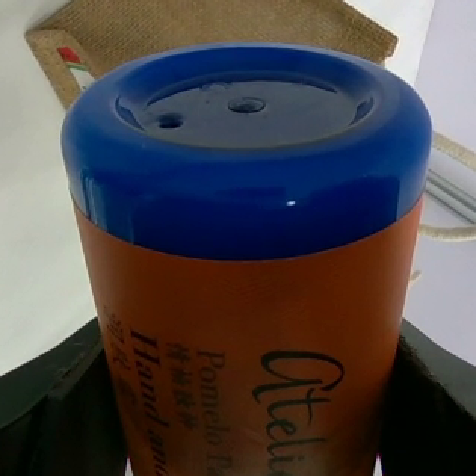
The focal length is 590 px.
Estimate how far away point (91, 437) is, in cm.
10.3
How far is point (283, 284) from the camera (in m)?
0.081
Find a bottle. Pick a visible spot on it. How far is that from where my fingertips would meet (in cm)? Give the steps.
Where the fingertips would meet: pixel (248, 312), depth ≈ 14.9 cm
Bottle: pixel (248, 176), depth ≈ 7.5 cm
Ahead = object depth − fingertip depth = 7.5 − 14.9 = -7.4 cm
Right of the fingertips ≈ 0.0 cm
Down from the fingertips ≈ -2.7 cm
Total distance = √(ahead² + right² + down²) = √((-7.4)² + 0.0² + (-2.7)²) = 7.9 cm
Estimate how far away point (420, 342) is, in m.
0.111
